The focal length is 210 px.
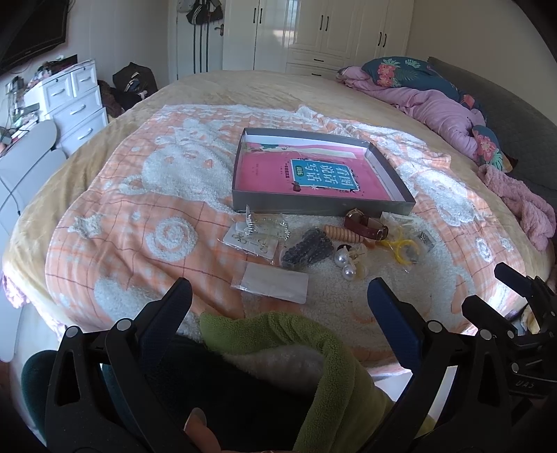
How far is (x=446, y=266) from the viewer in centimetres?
26.1

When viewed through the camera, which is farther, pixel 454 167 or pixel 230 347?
pixel 454 167

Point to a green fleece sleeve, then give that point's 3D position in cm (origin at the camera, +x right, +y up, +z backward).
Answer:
[313, 335], at (2.9, -9.1, -15.4)

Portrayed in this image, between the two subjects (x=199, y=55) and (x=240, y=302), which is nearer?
(x=240, y=302)

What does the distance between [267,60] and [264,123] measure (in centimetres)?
232.3

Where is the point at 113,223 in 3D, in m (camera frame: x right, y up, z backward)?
(-0.251, -0.003, -0.256)

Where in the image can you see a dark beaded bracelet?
(308, 249)

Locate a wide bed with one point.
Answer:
(78,174)

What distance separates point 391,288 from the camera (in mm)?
237

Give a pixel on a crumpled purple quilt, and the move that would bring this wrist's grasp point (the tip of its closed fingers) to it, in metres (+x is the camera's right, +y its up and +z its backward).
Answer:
(442, 112), offset (0.918, 0.648, -0.679)

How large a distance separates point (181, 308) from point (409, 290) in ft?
0.886

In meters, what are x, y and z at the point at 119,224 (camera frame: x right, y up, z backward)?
(-0.237, -0.004, -0.256)

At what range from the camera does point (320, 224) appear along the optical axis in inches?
12.07

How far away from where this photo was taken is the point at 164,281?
20.8 cm

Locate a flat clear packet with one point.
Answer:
[275,282]

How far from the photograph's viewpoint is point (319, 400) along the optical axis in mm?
106

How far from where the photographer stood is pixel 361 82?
4.215 ft

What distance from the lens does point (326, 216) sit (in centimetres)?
32.0

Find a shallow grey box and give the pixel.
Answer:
(240, 174)

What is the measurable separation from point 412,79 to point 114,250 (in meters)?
1.588

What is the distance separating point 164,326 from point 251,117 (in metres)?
0.606

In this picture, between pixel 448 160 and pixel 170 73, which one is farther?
pixel 170 73

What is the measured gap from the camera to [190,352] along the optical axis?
16.1 centimetres
